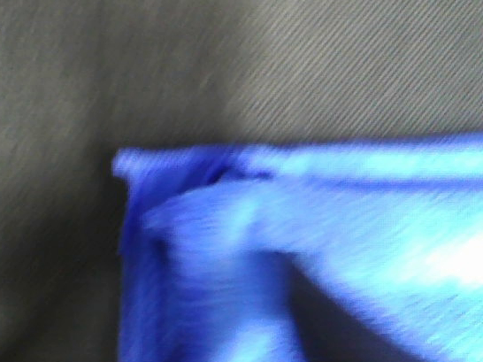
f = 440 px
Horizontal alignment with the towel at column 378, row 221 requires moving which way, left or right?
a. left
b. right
b
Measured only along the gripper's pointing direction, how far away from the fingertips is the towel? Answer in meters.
0.017 meters
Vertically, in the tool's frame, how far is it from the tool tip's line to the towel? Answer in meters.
Up: 0.011 meters
